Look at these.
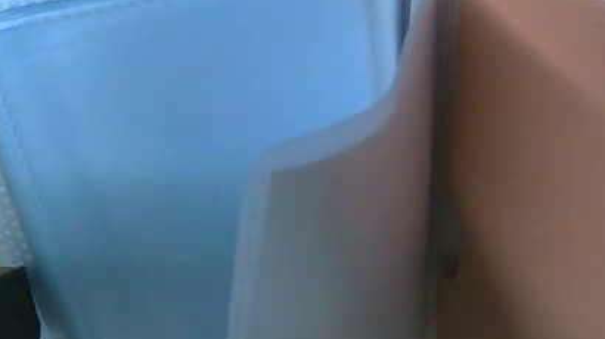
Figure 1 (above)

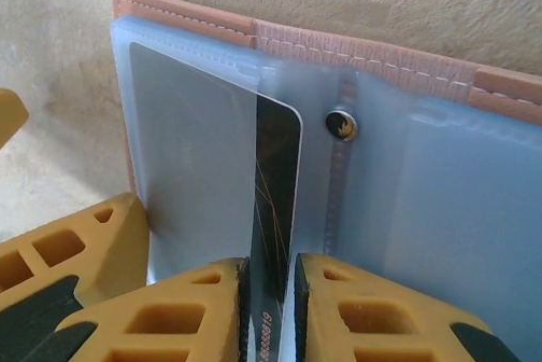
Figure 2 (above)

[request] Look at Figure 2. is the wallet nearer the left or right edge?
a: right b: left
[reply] a
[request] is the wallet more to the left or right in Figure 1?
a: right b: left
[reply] a
